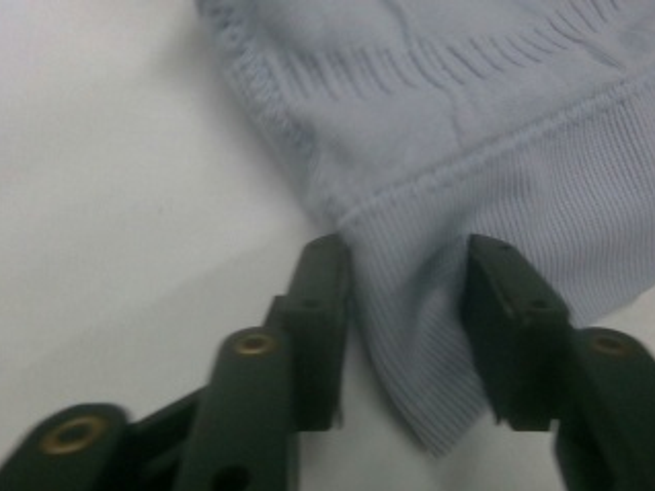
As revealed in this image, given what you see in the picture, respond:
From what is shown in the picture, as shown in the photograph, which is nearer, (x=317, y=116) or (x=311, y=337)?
(x=311, y=337)

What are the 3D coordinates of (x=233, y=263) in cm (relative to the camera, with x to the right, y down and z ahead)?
(-2.3, 0.4, 11.0)

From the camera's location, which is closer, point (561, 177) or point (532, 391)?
point (532, 391)

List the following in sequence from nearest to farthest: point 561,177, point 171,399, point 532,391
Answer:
point 532,391 < point 171,399 < point 561,177

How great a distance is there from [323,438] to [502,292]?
0.052 m

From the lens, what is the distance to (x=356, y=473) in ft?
0.314

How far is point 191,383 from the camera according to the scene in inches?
3.87

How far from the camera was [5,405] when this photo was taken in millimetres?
92

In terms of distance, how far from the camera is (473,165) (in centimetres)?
10.4

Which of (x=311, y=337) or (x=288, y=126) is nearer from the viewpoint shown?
(x=311, y=337)

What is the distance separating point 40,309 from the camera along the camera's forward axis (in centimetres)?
10.0

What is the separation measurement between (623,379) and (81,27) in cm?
15.4

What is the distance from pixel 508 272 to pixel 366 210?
0.032 m

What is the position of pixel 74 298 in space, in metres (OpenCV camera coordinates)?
(-0.055, 0.012, 0.102)

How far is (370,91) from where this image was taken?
0.114 m

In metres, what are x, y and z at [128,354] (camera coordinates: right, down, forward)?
(-0.043, 0.023, 0.099)

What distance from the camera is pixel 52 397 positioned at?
9.4 centimetres

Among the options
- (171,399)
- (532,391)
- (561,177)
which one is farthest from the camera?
(561,177)

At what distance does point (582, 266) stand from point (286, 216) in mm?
77

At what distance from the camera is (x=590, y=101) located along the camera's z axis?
0.124 meters

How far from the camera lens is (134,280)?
0.105 metres

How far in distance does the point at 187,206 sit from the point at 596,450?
0.323ft

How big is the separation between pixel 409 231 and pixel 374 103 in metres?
0.037
